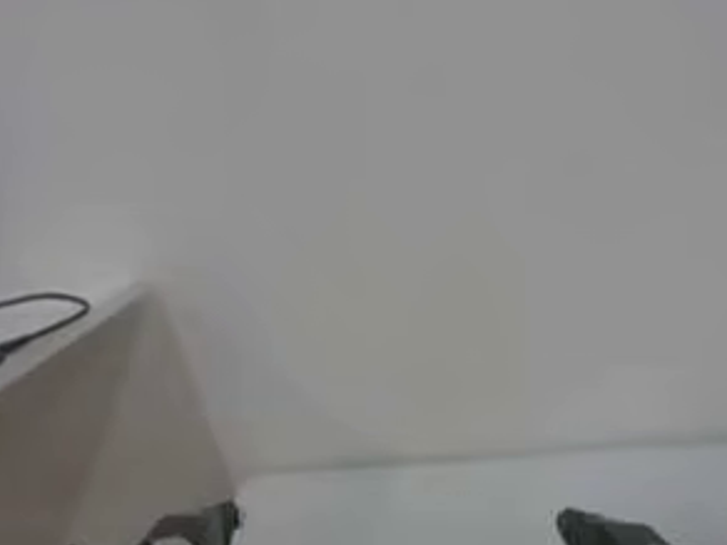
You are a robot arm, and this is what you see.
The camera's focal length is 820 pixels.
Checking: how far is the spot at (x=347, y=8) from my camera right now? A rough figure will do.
Approximately 69 cm
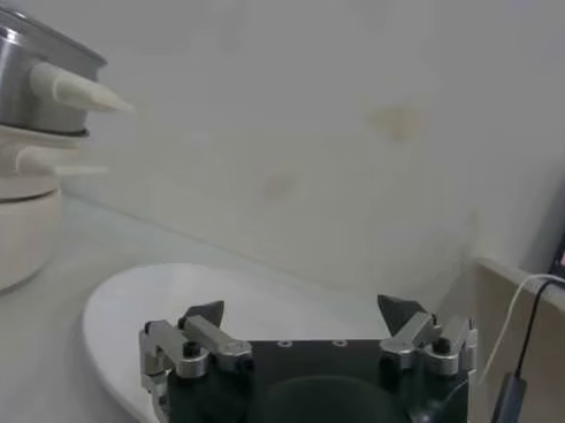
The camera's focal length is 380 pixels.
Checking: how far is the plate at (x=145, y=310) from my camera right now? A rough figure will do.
Approximately 37 cm
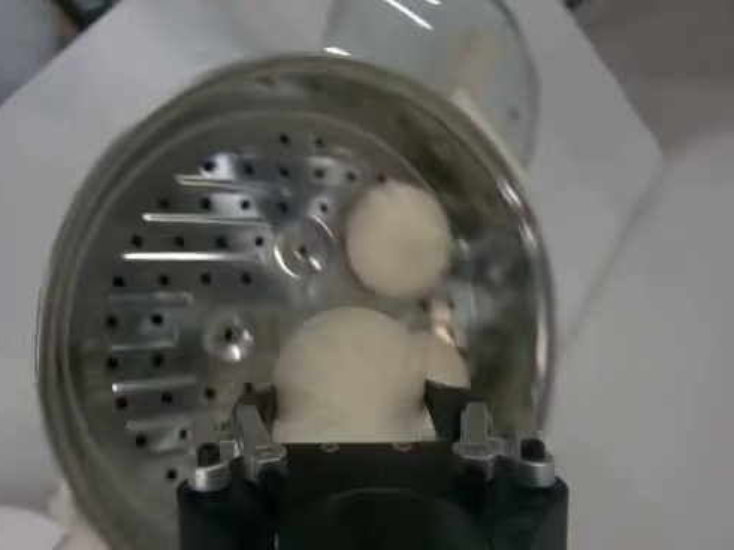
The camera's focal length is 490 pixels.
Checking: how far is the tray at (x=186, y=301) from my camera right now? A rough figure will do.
Approximately 29 cm
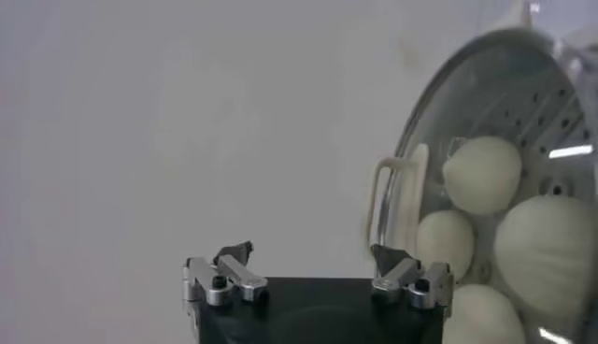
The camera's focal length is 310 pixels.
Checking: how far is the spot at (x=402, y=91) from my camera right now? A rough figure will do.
Approximately 60 cm
